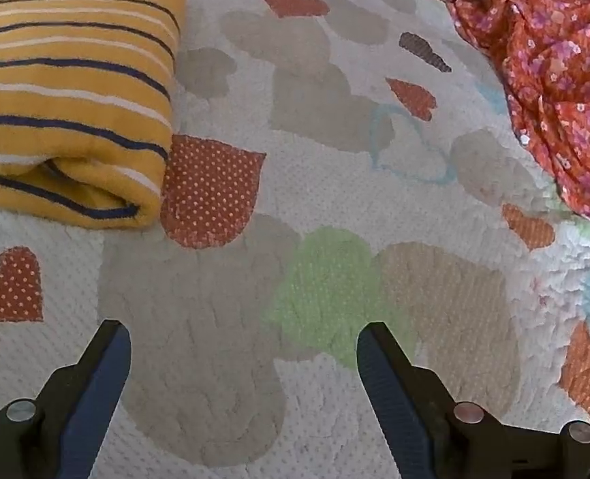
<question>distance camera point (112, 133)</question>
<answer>around 19.9 cm</answer>
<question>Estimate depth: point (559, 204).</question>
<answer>around 37.3 cm</answer>
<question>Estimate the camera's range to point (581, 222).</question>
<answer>around 35.2 cm</answer>
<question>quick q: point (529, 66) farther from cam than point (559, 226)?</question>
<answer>yes</answer>
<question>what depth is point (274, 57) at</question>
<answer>around 36.6 cm</answer>
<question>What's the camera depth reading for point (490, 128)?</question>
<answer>around 41.8 cm</answer>
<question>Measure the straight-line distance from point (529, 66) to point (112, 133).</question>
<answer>around 53.2 cm</answer>
